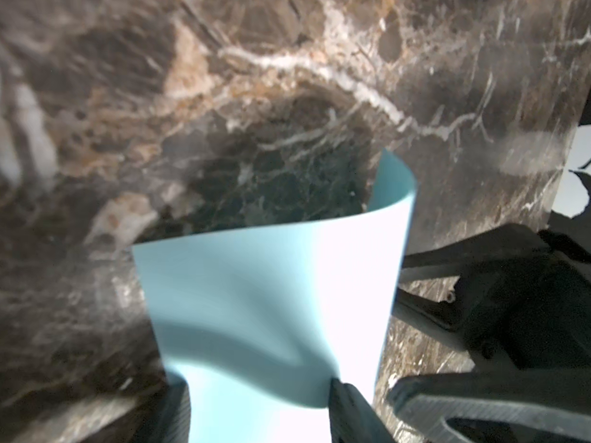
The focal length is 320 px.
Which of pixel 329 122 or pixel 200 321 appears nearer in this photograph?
pixel 200 321

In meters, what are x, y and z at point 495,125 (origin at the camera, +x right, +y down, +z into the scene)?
(0.135, -0.062, 0.238)

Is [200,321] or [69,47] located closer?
[69,47]

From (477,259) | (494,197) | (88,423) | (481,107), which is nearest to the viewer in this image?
(88,423)

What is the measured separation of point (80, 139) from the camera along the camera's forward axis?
0.057 m

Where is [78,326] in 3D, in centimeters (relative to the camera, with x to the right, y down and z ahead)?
(-4.8, 2.2, 6.6)

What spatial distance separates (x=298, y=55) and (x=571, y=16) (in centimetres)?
33.5

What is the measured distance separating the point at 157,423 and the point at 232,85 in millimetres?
78

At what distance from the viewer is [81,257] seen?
0.207ft

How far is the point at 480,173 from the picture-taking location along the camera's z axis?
0.244 meters

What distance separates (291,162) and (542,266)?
4.52 inches

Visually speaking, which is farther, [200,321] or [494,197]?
[494,197]

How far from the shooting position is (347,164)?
124 millimetres

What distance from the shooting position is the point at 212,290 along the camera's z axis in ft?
0.277

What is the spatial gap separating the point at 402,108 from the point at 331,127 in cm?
4.7

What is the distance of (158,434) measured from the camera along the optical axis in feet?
0.229

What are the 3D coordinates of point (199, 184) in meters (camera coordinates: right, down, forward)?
(-0.025, -0.009, 0.079)

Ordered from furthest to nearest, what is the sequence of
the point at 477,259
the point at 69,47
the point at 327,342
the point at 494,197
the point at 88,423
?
the point at 494,197 > the point at 477,259 > the point at 327,342 > the point at 88,423 > the point at 69,47

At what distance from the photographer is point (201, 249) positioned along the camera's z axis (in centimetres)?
8.1

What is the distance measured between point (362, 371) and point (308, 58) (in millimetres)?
97

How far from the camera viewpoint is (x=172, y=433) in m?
0.072

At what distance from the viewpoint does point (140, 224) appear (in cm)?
7.1

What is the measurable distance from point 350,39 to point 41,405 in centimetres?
12.6
